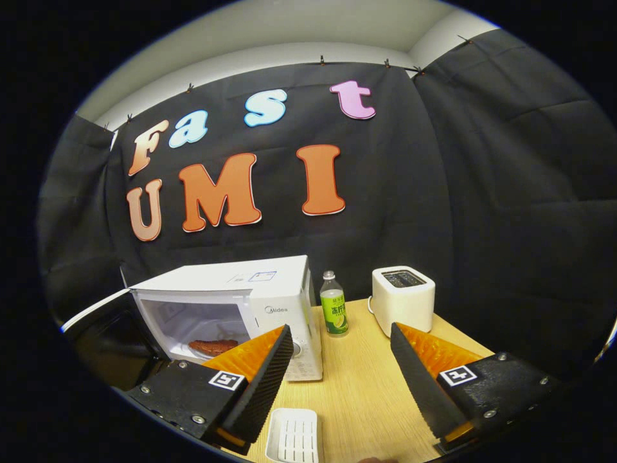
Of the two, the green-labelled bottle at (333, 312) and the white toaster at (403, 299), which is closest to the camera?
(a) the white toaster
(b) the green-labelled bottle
a

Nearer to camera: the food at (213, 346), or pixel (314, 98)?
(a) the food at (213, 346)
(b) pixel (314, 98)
a

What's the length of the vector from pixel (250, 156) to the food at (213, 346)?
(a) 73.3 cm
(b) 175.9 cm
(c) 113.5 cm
a

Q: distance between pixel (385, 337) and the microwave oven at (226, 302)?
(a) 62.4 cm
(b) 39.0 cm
b

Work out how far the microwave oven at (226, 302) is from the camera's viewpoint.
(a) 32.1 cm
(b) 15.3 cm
a

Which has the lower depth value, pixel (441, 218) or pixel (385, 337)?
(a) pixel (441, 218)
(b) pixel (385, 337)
b

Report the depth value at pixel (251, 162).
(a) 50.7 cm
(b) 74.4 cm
b

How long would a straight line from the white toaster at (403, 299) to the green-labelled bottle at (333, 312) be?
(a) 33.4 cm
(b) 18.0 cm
b

